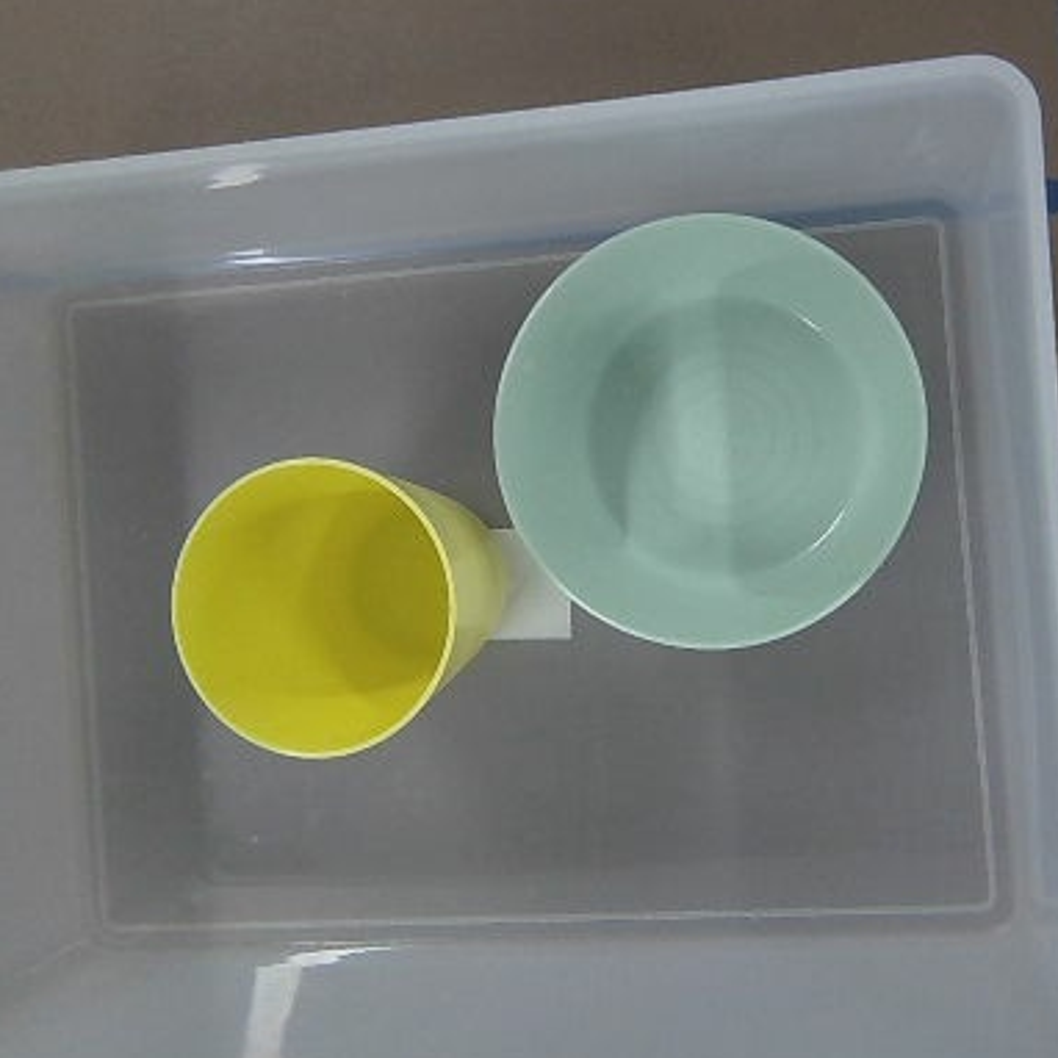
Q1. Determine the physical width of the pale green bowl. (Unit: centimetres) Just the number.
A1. 12.0

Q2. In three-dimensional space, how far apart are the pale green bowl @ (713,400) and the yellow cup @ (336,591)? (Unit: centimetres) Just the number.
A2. 13.0

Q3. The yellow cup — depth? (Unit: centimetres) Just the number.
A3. 39.8

